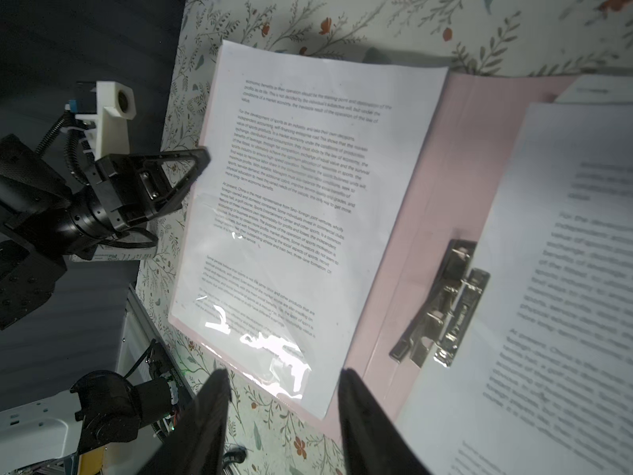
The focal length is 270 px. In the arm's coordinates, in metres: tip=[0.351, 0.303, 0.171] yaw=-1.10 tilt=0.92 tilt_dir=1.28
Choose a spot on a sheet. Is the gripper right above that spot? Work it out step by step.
Sheet: pixel (317, 127)
Going straight down, the gripper lands at: (416, 320)
Gap right in the image ≈ -0.071 m
Gap up in the image ≈ 0.160 m
Image right, in the arm's axes = (cos(yaw), sin(yaw)) = (cos(-1.10), sin(-1.10)) = (0.454, -0.891)
Image up, in the arm's axes = (-sin(yaw), cos(yaw)) = (0.891, 0.454)
Move = gap right × image right + gap up × image up = -0.071 × (0.454, -0.891) + 0.160 × (0.891, 0.454) = (0.110, 0.136) m
Target = tip + move = (0.351, 0.303) + (0.110, 0.136) = (0.461, 0.439) m
Distance to move = √(0.110² + 0.136²) = 0.175 m
Lined up (within 0.02 m)? 0.175 ≥ 0.02, so no
